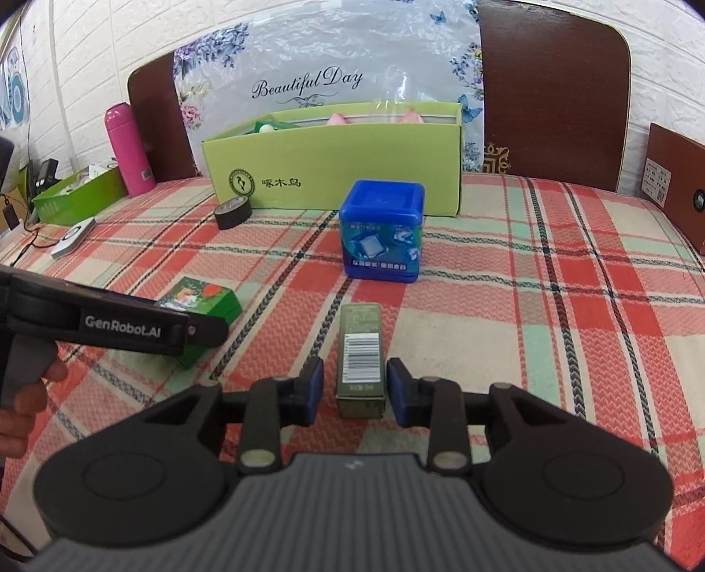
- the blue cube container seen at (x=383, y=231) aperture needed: 0.054 m.
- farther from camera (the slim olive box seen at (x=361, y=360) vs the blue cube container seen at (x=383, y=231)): The blue cube container.
